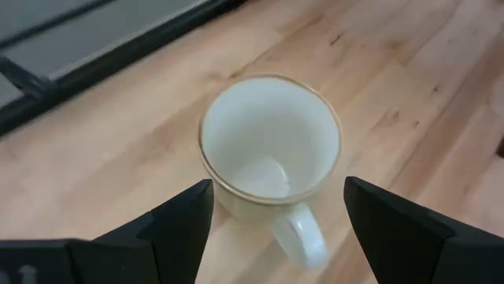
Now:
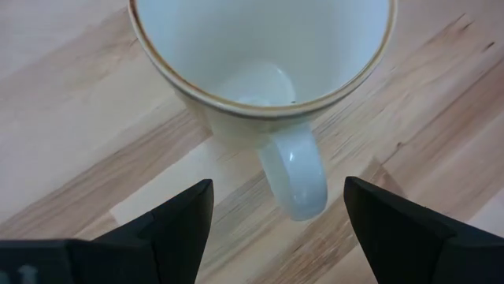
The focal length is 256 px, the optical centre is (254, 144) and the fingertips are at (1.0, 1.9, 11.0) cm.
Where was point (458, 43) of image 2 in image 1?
[395, 125]
